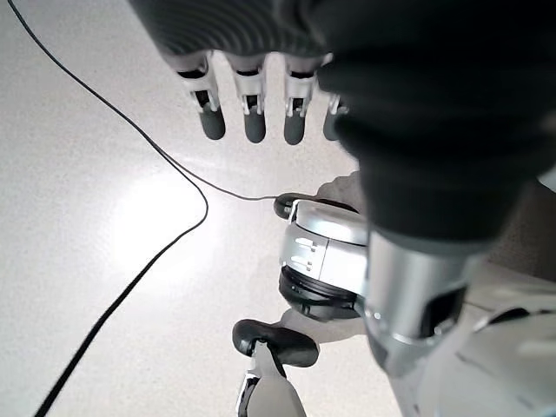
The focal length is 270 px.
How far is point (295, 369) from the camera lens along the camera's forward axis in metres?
0.62

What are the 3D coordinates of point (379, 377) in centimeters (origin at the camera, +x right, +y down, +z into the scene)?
(24.4, 34.7, 63.4)

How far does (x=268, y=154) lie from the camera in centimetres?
61.0

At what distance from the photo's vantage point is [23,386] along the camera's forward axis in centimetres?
58.2

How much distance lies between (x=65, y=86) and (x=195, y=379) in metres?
0.70

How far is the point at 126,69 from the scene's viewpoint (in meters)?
0.60

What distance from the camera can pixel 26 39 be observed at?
1.948ft

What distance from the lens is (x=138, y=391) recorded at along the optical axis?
59.4 cm

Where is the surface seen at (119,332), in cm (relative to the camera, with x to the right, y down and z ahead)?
(-33.8, 22.5, 59.0)

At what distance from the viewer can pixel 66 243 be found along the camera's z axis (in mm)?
585

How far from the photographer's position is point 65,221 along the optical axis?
0.59m

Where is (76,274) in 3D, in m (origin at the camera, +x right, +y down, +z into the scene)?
(-0.427, 0.097, 0.585)

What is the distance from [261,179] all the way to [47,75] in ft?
1.70

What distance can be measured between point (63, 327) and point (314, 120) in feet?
2.34

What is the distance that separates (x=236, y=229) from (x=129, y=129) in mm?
321

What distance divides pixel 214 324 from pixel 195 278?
0.11 m

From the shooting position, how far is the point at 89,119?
594mm

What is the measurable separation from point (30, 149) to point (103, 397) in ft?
1.84
